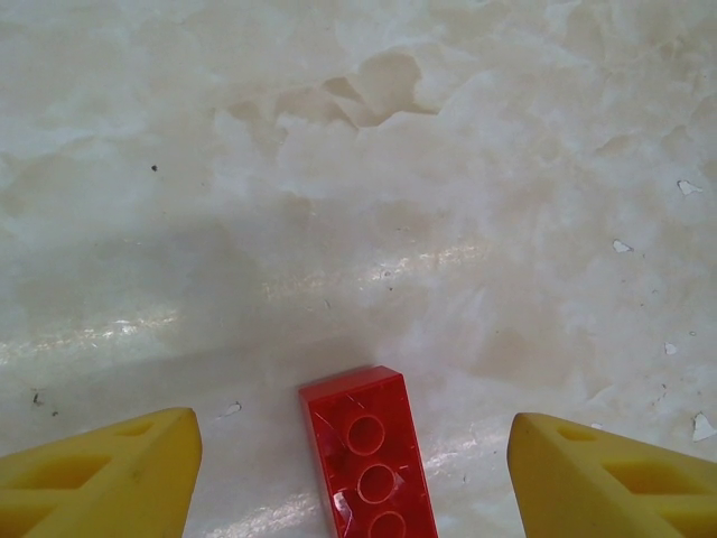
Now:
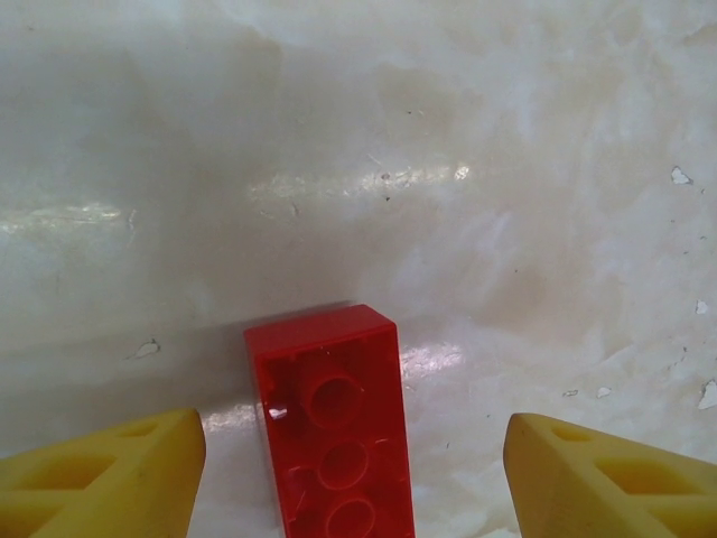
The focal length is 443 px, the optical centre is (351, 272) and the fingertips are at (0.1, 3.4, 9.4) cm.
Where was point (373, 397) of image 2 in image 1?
[393, 431]
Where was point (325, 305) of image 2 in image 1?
[354, 368]
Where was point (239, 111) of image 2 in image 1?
[286, 243]
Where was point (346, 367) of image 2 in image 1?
[371, 408]
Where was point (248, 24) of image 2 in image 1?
[288, 190]
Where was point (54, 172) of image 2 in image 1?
[174, 295]
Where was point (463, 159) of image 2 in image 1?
[442, 256]
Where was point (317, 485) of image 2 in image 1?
[359, 502]
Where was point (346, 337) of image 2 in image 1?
[369, 386]
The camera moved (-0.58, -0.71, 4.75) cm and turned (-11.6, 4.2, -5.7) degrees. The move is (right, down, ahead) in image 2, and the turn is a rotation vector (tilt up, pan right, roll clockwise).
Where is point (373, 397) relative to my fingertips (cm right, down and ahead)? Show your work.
Same point in image 1: (393, 431)
Lens distortion: small
With the camera's turn undone = (393, 431) rotated by (11.6, -4.2, 5.7) degrees = (348, 337)
Parallax in y = 337 - 397 = -60 px
Pixels from centre = 337 - 272 = 65 px
Depth = (focal length * move down - pixels from centre * move ahead) / parallax = (443 * (-0.71) - 65 * 4.75) / (-60) = (-314.53 - 308.75) / (-60) = -623.28 / (-60) = 10.4 cm
Right of the camera = (x - centre x) * depth / focal length = (373 - 351) * 10.4 / 443 = 0.5 cm
Down from the camera = (y - centre y) * depth / focal length = (397 - 272) * 10.4 / 443 = 2.9 cm
From the fingertips = (right, down, depth) - fingertips = (0.5, 2.9, 10.4) - (0.1, 3.4, 9.4) = (0.4, -0.5, 1.0) cm
Between the fingers? maybe
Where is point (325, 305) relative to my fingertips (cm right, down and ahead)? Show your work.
Same point in image 1: (354, 368)
Lens distortion: small
With the camera's turn undone = (354, 368) rotated by (11.6, -4.2, 5.7) degrees = (317, 275)
Parallax in y = 275 - 305 = -30 px
Pixels from centre = 275 - 272 = 3 px
Depth = (focal length * move down - pixels from centre * move ahead) / parallax = (443 * (-0.71) - 3 * 4.75) / (-30) = (-314.53 - 14.25) / (-30) = -328.78 / (-30) = 11.0 cm
Right of the camera = (x - centre x) * depth / focal length = (325 - 351) * 11.0 / 443 = -0.6 cm
Down from the camera = (y - centre y) * depth / focal length = (305 - 272) * 11.0 / 443 = 0.8 cm
From the fingertips = (right, down, depth) - fingertips = (-0.6, 0.8, 11.0) - (0.1, 3.4, 9.4) = (-0.7, -2.6, 1.6) cm
Between the fingers? no
